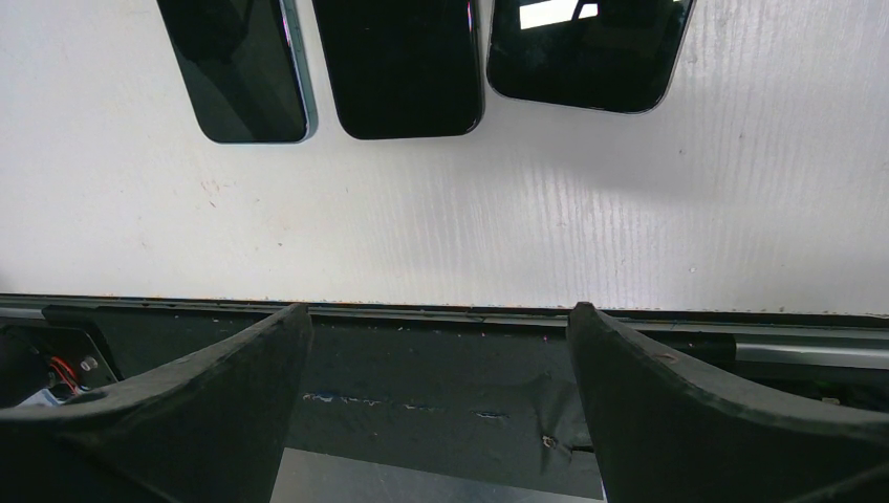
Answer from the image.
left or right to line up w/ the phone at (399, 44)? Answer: Left
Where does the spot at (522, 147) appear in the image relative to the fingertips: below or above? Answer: Above
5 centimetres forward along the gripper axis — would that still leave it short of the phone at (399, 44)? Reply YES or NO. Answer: YES
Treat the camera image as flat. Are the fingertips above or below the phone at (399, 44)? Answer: Below
